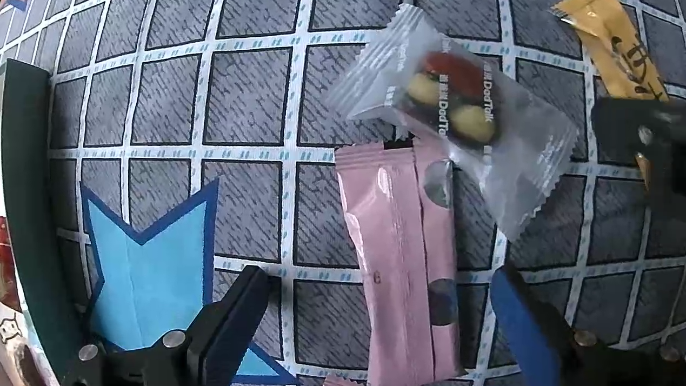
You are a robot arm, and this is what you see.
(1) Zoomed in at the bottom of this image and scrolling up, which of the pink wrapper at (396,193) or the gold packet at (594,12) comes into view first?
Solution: The pink wrapper.
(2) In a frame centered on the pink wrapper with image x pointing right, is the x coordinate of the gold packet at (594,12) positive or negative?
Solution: Positive.
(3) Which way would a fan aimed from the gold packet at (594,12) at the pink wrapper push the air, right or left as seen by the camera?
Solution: Left.
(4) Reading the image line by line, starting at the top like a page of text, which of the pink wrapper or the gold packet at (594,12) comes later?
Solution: The pink wrapper.
